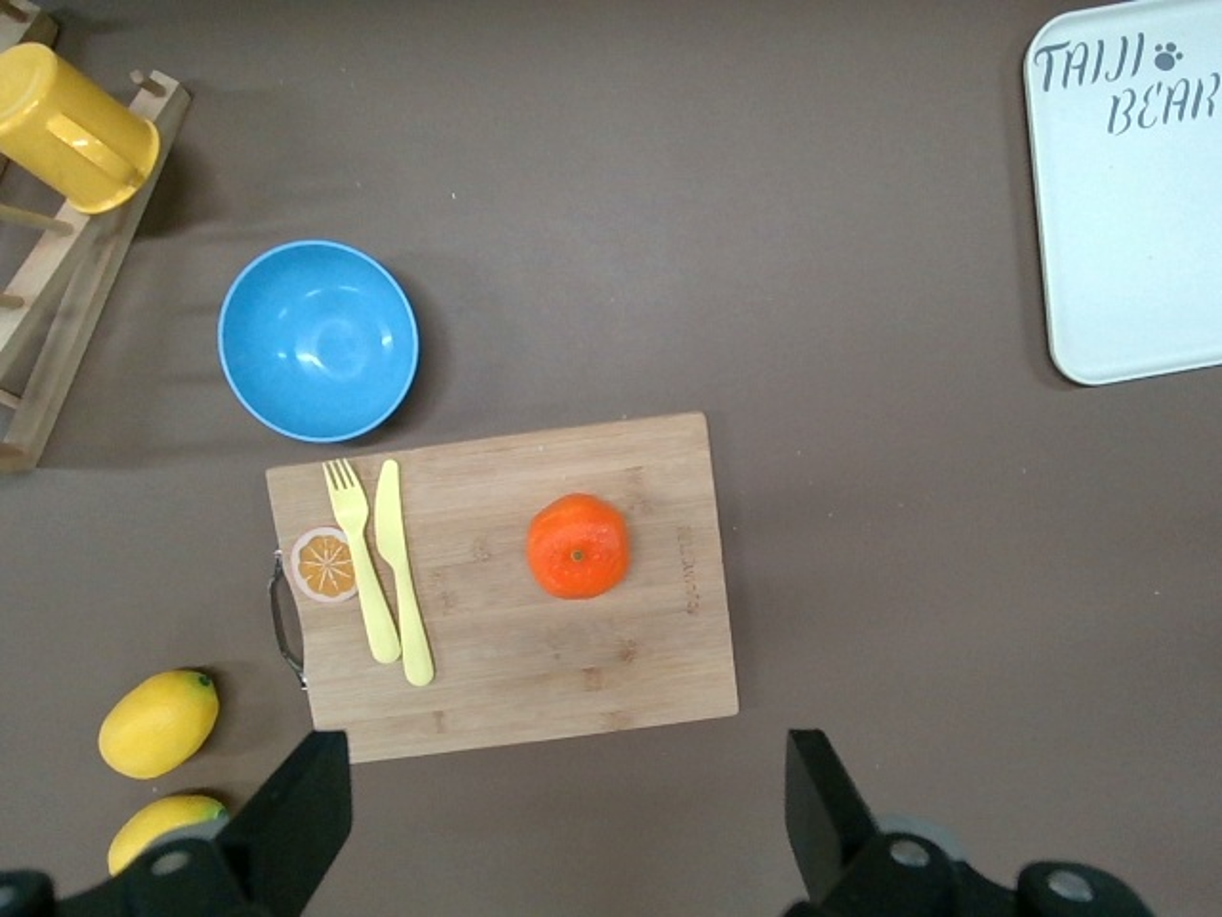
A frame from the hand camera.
Query: To photograph it on a seamless paper sweep, which of the orange @ 579,554 or the blue bowl @ 316,335 would need the longer sheet?
Result: the blue bowl
Query: Which of the blue bowl @ 316,335 or the orange @ 579,554 would throw a shadow covering more area if both stood equally far from a single light?
Result: the blue bowl
Query: To put the blue bowl @ 316,335 dead centre, is aiming the camera a bit more to the right the correct fix?
Result: no
